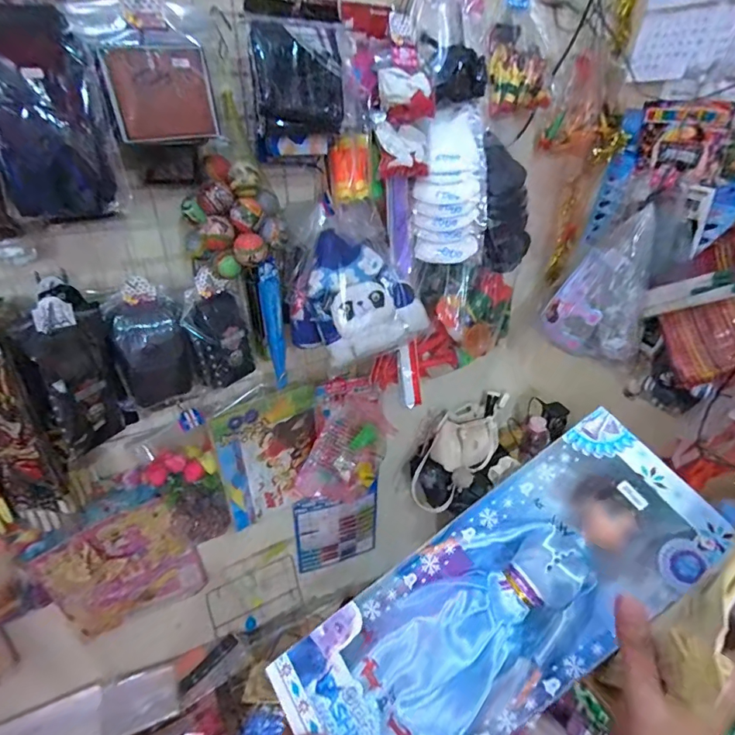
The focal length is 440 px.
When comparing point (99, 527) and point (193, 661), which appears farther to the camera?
point (193, 661)

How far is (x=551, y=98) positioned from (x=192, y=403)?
39.46 inches

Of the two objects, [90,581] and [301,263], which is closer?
[301,263]

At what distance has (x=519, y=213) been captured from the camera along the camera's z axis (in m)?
0.925

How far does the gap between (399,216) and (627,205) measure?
582 millimetres

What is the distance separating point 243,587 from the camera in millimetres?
1188

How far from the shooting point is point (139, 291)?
714 mm

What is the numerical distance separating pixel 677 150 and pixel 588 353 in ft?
1.480

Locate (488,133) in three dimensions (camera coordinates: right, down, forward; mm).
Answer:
(234, -454, 860)

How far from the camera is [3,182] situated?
1.832 feet

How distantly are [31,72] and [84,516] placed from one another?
0.798m

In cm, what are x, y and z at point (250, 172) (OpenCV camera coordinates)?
(-17.7, -29.4, 66.7)

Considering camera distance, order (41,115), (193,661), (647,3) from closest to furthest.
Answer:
(41,115) < (647,3) < (193,661)

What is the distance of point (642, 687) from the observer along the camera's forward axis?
0.794 ft

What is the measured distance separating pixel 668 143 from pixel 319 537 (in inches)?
51.36

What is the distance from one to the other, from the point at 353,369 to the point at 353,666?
2.642ft

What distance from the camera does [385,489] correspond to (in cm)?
143.1

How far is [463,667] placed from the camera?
30.6cm

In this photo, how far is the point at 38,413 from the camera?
68.4 cm

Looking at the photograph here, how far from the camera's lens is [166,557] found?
1.096 m

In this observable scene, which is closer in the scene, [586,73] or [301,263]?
[301,263]

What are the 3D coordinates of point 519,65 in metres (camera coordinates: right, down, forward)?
(0.301, -0.597, 0.875)

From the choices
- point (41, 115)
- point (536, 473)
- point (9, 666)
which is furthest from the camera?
point (9, 666)
